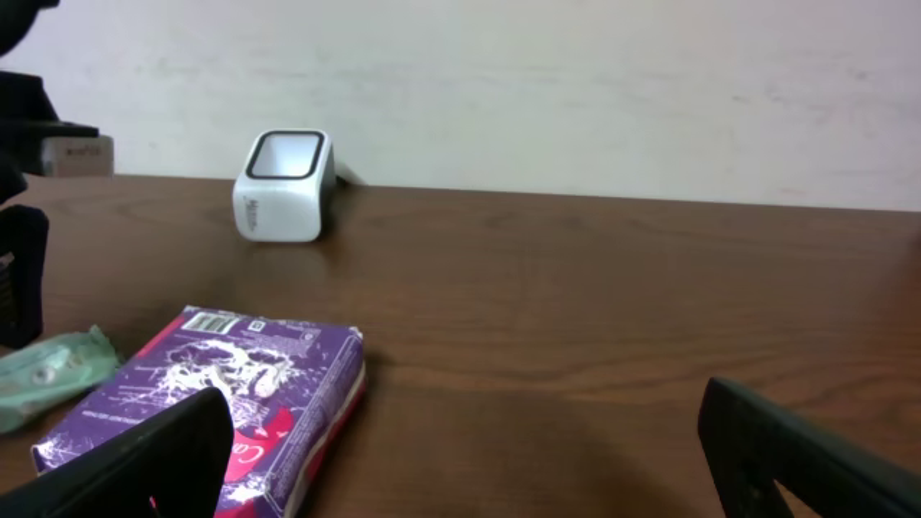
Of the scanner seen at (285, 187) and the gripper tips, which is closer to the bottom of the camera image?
the gripper tips
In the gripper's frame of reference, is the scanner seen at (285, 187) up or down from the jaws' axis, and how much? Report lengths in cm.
6 down
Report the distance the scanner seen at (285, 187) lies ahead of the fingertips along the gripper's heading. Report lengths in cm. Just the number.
38
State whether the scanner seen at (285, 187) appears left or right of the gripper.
left
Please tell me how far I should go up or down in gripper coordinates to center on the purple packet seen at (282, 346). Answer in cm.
9 down
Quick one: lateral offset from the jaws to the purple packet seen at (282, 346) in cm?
10 to the left
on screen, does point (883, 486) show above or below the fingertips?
below
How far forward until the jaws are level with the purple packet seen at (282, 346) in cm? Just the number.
15
